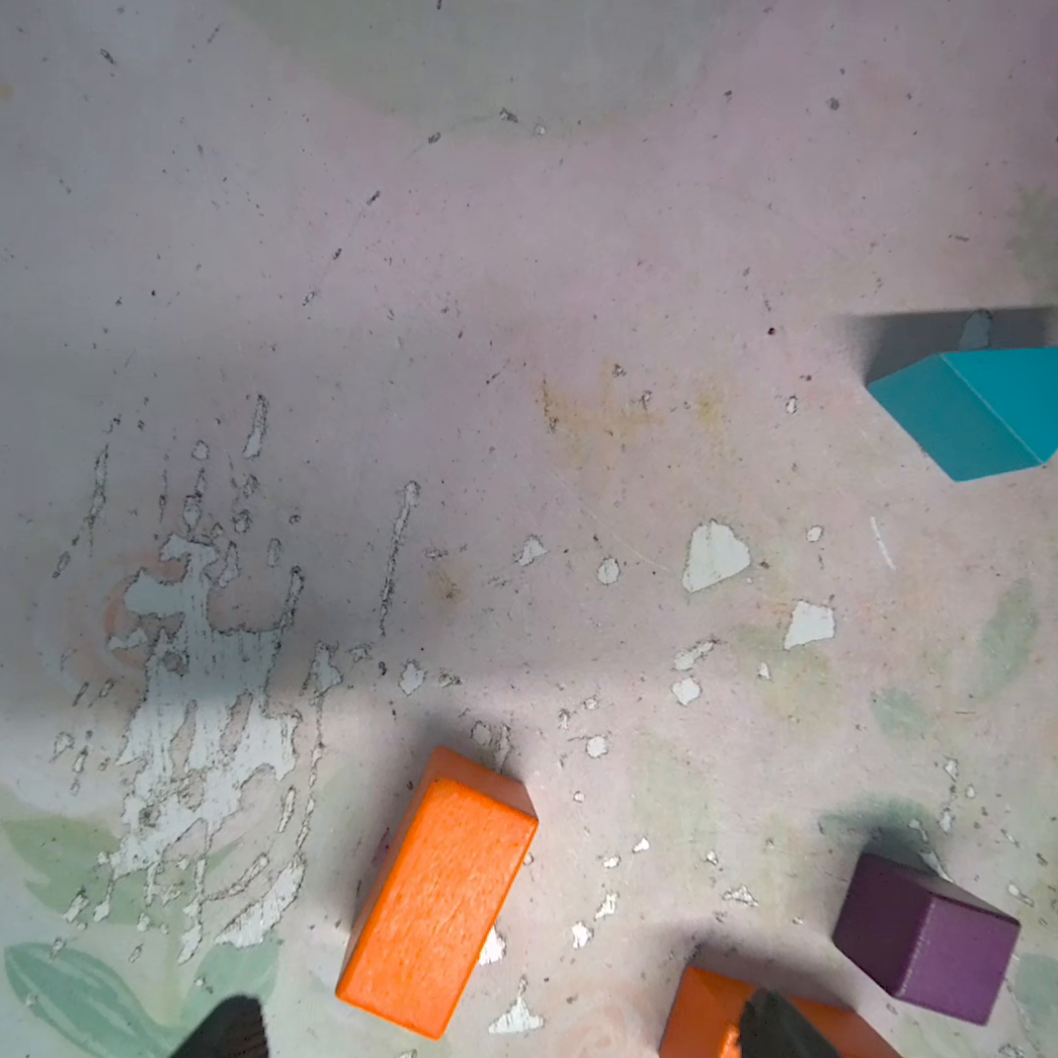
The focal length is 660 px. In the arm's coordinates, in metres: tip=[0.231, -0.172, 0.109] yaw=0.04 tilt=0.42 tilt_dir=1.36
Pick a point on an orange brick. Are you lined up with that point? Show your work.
Orange brick: at (441, 894)
Going straight down, the gripper lands at: (476, 811)
Error right in the image ~ -0.009 m
Error up in the image ~ -0.020 m
Image right, in the arm's axes = (cos(yaw), sin(yaw)) = (cos(0.04), sin(0.04)) = (0.999, 0.040)
Image up, in the arm's axes = (-sin(yaw), cos(yaw)) = (-0.040, 0.999)
Move = error right * image right + error up * image up = -0.009 * (0.999, 0.040) + (-0.020) * (-0.040, 0.999) = (-0.008, -0.020) m
Target = tip + move = (0.231, -0.172) + (-0.008, -0.020) = (0.223, -0.192) m
Distance to move = sqrt((-0.008)**2 + (-0.020)**2) = 0.022 m
Lined up (within 0.02 m)? 0.022 >= 0.02, so no
